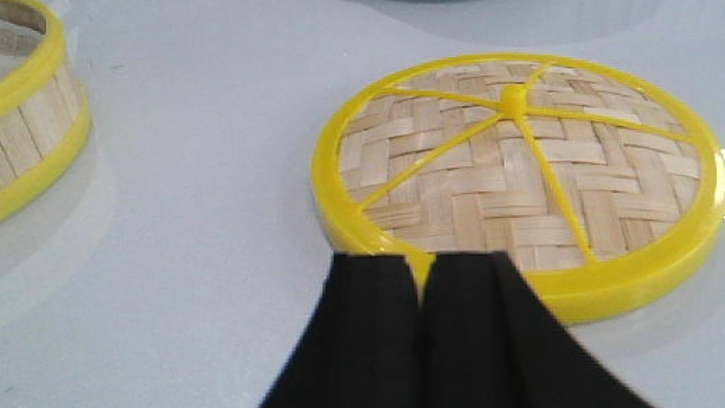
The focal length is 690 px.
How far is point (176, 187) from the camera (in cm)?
39.9
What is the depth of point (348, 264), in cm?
10.6
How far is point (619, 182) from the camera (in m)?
0.34
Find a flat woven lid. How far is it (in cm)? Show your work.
Location: (518, 166)
Edges: (328, 124), (718, 231)
Size in the image = sqrt((718 - 328)**2 + (231 - 124)**2) = 404 px
Real size ~ 21.6 cm
Depth = focal length * real size / size in the image = 690 * 21.6 / 404 = 36.9 cm
